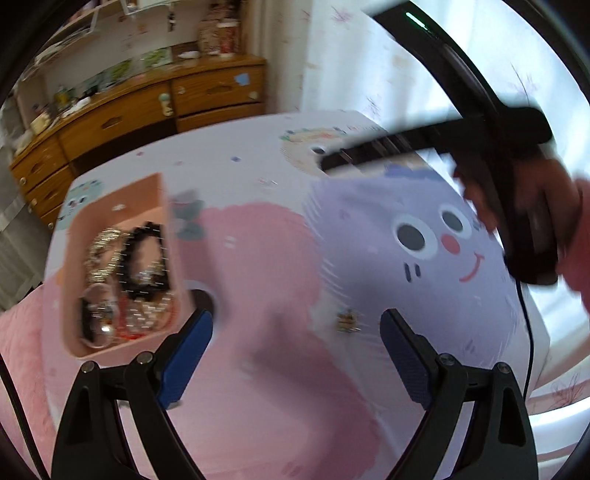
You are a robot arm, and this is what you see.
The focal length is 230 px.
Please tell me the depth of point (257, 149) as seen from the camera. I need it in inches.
12.7 inches.
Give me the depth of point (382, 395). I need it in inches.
5.9 inches.
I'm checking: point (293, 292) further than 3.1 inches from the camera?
Yes.
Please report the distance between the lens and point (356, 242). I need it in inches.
9.3 inches.
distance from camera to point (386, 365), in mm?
165 millimetres.
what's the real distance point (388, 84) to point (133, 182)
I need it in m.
0.477 metres.
